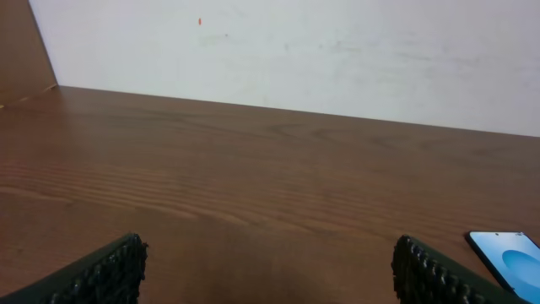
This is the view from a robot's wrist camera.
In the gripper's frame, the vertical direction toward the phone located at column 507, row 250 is down.
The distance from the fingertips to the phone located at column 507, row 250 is 0.352 meters.
